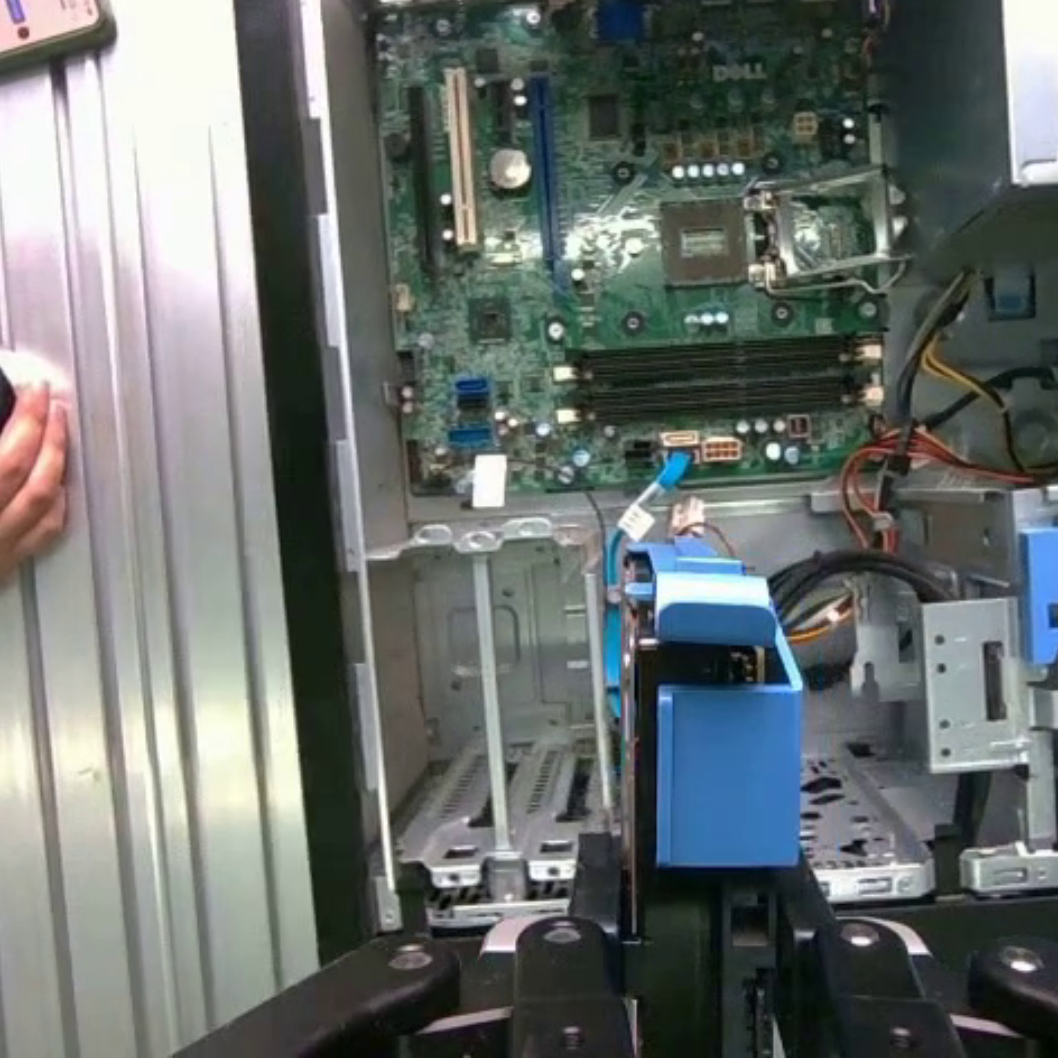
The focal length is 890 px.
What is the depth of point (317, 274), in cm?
29.1
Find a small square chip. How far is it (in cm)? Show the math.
Pixel: (707, 249)
Edges: (702, 200), (706, 283)
Size in pixels = sqrt((706 - 702)**2 + (283 - 200)**2) = 83 px
True size ~ 4.1 cm
Depth = focal length * true size / size in pixels = 890 * 4.1 / 83 = 44.0 cm
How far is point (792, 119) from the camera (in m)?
0.43
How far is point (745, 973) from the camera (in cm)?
12.4
